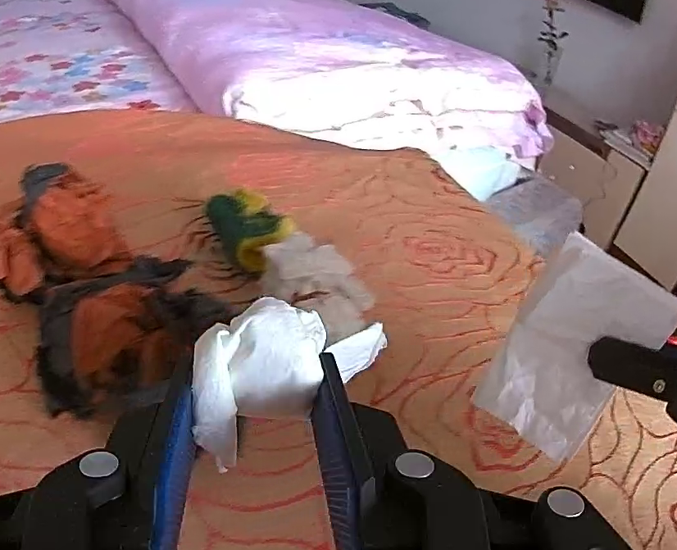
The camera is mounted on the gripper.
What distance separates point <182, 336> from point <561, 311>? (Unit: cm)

15.3

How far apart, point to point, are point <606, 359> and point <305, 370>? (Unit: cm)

14.2

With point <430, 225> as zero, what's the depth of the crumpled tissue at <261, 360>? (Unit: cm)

-28.0

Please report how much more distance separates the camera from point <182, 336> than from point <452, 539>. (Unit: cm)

11.3

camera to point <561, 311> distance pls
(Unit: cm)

19.9

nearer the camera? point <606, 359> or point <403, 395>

point <606, 359>

